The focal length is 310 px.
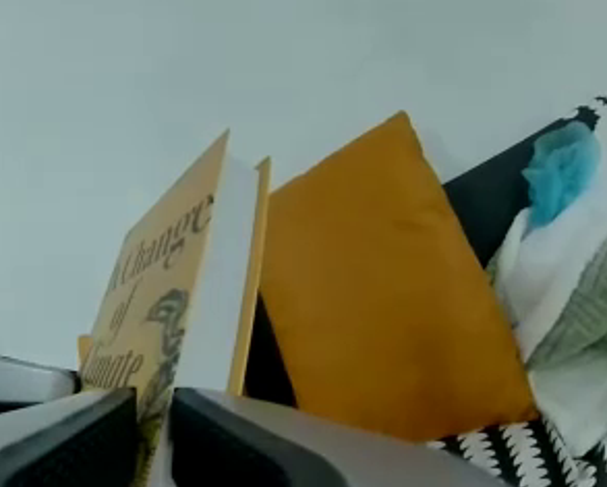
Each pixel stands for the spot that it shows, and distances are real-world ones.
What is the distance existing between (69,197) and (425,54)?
0.909 metres

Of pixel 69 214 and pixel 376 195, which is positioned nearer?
pixel 376 195

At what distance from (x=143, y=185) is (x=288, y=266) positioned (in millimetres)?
407

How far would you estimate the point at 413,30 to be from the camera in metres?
0.573

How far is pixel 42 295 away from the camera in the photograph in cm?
79.8

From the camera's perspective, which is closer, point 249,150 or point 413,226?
point 413,226

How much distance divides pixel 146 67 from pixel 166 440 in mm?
725

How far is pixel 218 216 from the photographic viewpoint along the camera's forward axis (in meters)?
0.130

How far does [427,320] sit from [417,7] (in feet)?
1.811

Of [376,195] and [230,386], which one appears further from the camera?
[376,195]

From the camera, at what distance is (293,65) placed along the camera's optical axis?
595 mm

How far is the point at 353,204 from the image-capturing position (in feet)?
1.762

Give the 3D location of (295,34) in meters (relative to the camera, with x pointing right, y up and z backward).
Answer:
(0.012, 0.407, -0.573)

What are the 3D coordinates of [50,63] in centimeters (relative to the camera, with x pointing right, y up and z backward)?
(-58.8, 47.2, -53.5)

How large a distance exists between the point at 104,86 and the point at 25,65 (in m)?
0.273

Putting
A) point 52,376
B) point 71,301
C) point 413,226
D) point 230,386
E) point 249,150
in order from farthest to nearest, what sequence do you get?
1. point 71,301
2. point 249,150
3. point 413,226
4. point 52,376
5. point 230,386

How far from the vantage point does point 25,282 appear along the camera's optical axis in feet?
2.549

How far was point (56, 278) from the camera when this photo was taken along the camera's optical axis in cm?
77.4

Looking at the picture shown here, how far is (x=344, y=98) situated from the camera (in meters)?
0.621

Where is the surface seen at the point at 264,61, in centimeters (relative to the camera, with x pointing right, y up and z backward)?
(-5.6, 36.5, -58.9)

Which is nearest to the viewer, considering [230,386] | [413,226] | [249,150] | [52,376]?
[230,386]

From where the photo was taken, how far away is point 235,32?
56.3 centimetres

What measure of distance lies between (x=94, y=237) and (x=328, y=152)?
0.641 m
